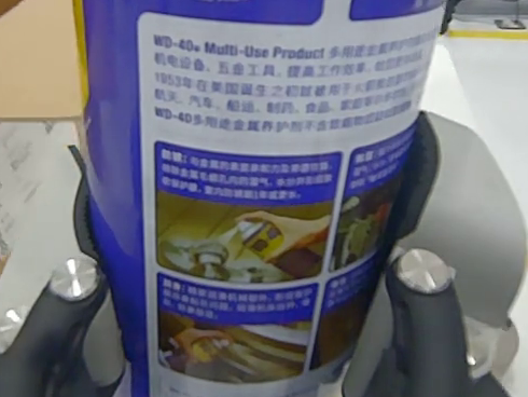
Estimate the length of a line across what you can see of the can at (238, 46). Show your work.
Actual size ≈ 5.5 cm
Edges: (78, 46), (433, 46)
Size in the image = 433 - 78 = 355 px
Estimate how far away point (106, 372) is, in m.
0.10
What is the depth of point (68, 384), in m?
0.08
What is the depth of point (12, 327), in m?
0.09
